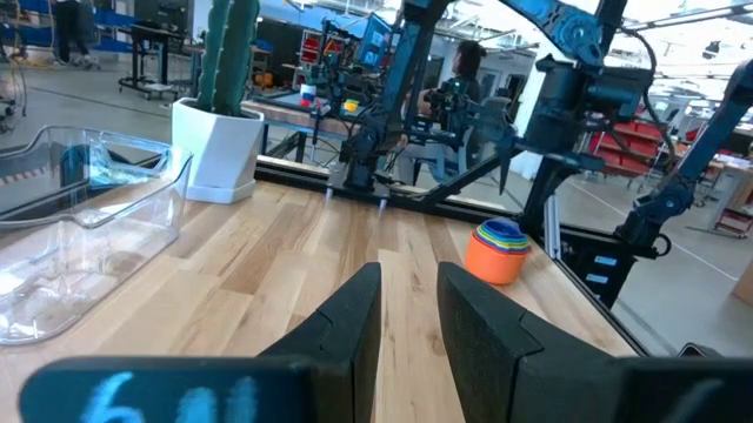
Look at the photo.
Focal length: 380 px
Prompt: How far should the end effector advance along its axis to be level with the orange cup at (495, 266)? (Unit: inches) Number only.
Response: 14.8

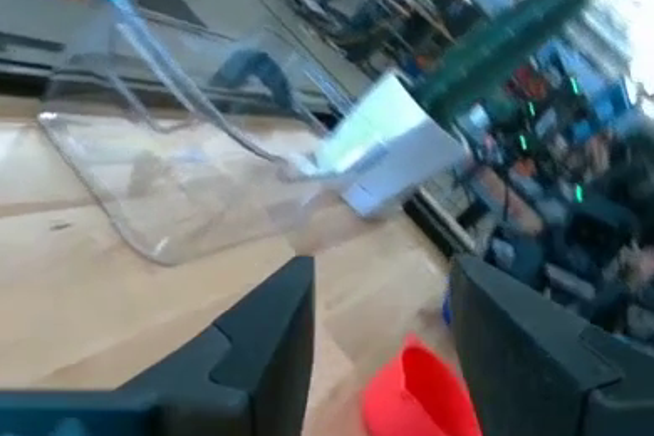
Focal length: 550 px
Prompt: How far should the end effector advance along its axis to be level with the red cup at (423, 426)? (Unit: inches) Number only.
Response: 6.6

